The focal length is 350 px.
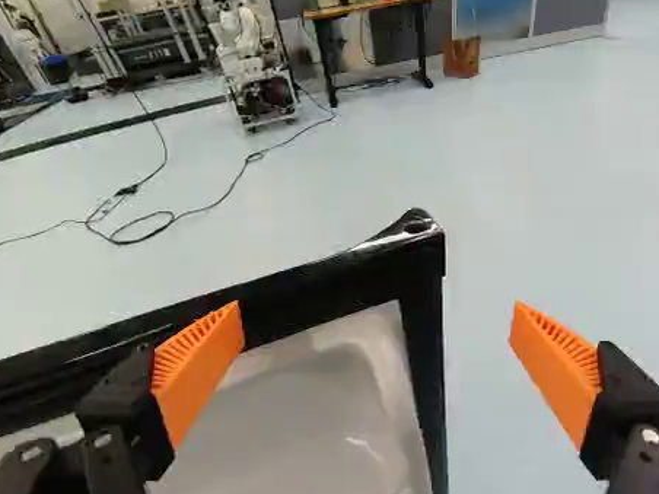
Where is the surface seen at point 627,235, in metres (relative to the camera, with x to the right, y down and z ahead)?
(1.155, -0.042, 1.194)

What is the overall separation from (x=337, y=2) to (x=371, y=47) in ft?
1.649

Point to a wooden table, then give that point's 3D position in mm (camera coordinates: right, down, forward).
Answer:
(371, 8), at (326, -1875, 2627)

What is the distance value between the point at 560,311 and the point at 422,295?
107.0 centimetres

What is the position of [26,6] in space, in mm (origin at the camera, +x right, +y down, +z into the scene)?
(-5246, -4203, 6485)

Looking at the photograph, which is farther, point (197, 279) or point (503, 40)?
point (503, 40)

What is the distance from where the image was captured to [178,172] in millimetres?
2504

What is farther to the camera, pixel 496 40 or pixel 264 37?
pixel 496 40

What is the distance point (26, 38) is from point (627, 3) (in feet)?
32.011

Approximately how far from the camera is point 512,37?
325.2 centimetres

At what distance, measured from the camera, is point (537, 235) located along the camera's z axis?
1.303m

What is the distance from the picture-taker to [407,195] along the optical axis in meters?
1.715

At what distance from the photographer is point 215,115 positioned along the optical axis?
11.133ft

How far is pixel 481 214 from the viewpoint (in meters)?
1.476

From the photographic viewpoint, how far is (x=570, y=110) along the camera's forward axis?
6.886ft

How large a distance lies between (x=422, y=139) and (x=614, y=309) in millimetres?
1532

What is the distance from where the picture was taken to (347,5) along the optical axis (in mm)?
2866

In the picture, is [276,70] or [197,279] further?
[276,70]
